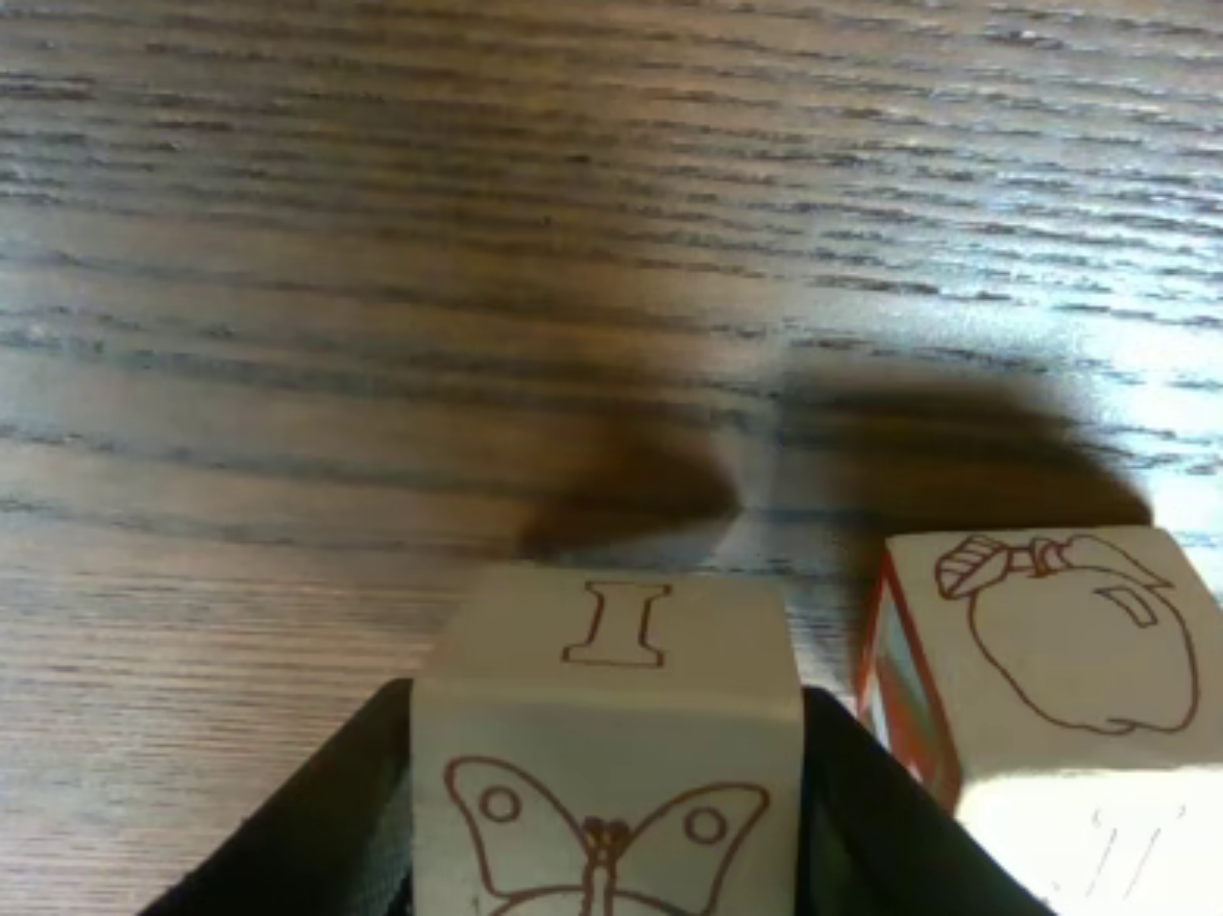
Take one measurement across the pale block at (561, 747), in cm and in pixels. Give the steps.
Real size ≈ 3.0 cm
Endpoints: (414, 747), (802, 747)
Size in the image = 802 − 414 = 388 px
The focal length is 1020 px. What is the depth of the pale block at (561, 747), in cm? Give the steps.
Distance from the camera = focal length × real size ÷ size in the image = 1020 × 3.0 ÷ 388 = 7.9 cm
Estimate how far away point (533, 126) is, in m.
0.08
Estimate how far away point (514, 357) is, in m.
0.10
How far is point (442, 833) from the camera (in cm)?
8.0
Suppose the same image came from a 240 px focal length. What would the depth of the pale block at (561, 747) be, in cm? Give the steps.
Distance from the camera = focal length × real size ÷ size in the image = 240 × 3.0 ÷ 388 = 1.9 cm
